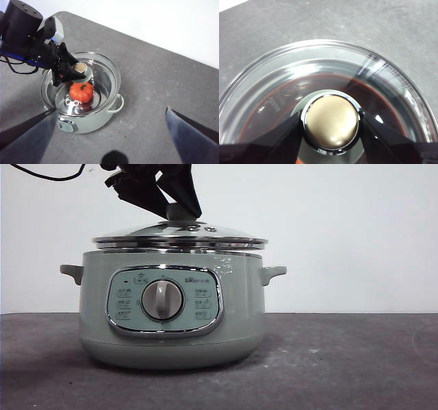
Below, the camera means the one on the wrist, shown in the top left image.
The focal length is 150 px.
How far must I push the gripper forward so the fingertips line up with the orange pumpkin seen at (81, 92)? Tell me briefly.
Approximately 342 millimetres.
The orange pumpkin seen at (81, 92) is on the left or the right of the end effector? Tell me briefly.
Left, as far as I can tell.
